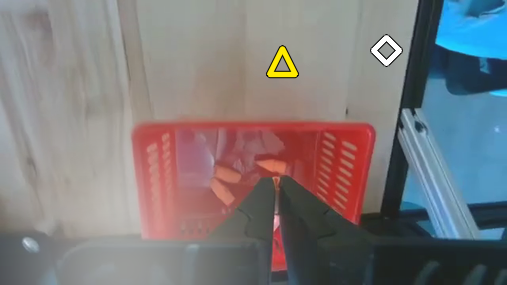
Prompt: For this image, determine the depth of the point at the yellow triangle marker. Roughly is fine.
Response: 21 cm.

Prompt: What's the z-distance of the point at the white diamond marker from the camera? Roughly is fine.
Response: Its depth is about 22 cm.

